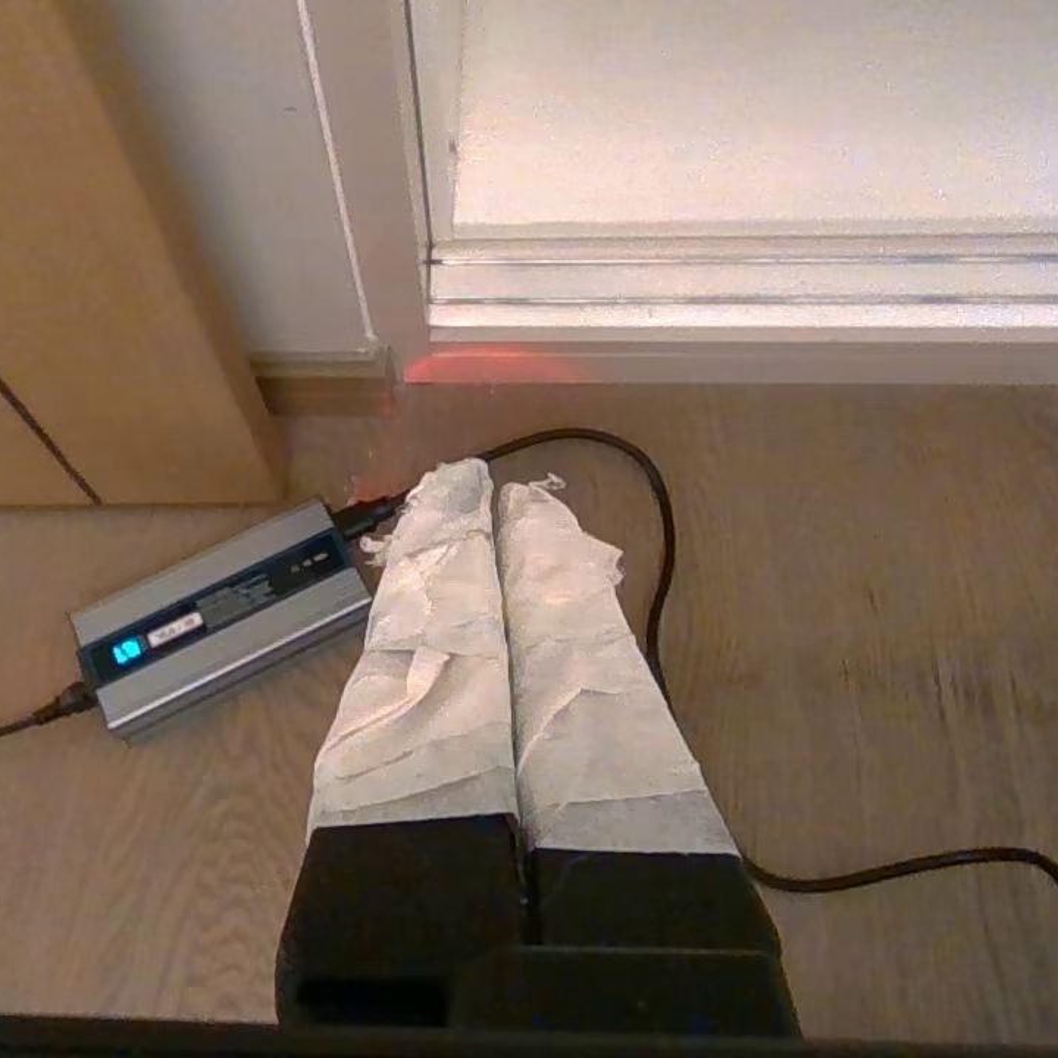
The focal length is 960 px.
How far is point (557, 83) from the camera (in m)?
0.909
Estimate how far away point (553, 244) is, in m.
0.842
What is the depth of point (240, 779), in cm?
75.1
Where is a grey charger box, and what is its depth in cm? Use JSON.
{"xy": [263, 597], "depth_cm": 75.5}
